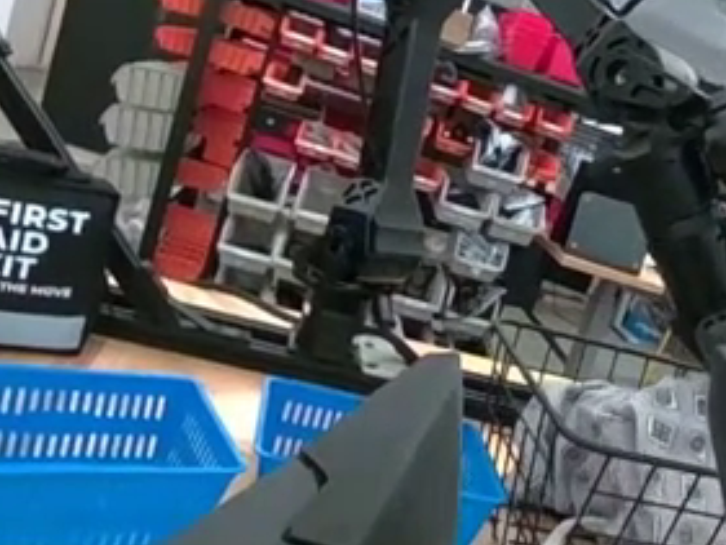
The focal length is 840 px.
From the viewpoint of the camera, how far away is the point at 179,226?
101.44 inches

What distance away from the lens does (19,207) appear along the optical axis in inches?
24.32

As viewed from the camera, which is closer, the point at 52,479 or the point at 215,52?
the point at 52,479

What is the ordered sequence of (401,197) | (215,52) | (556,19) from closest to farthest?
1. (556,19)
2. (401,197)
3. (215,52)

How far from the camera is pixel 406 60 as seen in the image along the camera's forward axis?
0.684 meters

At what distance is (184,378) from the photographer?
544 mm

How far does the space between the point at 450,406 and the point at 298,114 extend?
2330mm

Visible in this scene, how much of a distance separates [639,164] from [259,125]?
199.0cm

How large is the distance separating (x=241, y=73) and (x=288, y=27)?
19.8 cm

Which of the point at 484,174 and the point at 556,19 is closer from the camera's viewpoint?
the point at 556,19

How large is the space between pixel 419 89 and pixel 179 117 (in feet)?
6.259

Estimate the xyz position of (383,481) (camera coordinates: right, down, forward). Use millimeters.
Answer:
(2, 17, 71)

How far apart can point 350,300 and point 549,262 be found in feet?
5.585

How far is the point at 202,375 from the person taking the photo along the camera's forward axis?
0.697 meters

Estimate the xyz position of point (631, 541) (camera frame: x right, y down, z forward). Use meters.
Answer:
(0.159, 0.160, 0.483)

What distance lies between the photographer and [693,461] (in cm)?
47.3

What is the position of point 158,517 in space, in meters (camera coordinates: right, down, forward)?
(-0.099, 0.123, 0.449)

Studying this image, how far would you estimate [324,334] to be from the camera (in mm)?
742

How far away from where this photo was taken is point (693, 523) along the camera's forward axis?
465 millimetres

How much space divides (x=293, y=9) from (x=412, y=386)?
239.3 cm

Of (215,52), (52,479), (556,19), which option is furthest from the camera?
(215,52)

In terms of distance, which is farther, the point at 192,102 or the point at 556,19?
the point at 192,102

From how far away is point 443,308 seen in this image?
227.6cm
